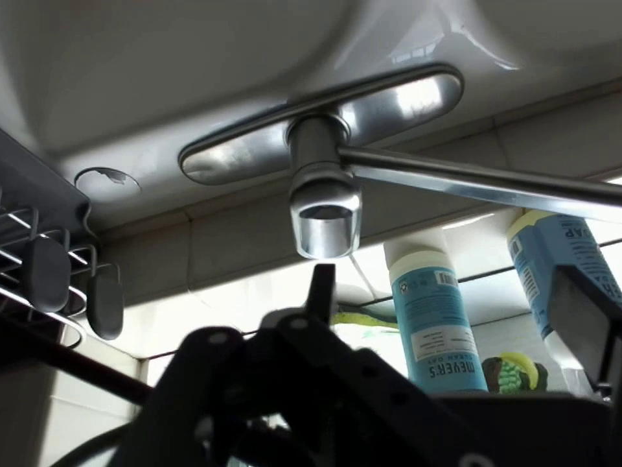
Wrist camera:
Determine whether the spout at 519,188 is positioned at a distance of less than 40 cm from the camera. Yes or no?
Yes.
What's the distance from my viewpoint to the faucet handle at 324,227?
Around 33.3 cm.
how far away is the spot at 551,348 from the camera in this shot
Around 34.7 cm.
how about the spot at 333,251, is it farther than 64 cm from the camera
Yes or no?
No.
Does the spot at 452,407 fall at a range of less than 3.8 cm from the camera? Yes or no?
No.
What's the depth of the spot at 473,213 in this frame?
Around 39.1 cm.
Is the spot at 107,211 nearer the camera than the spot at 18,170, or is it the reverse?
The spot at 18,170.
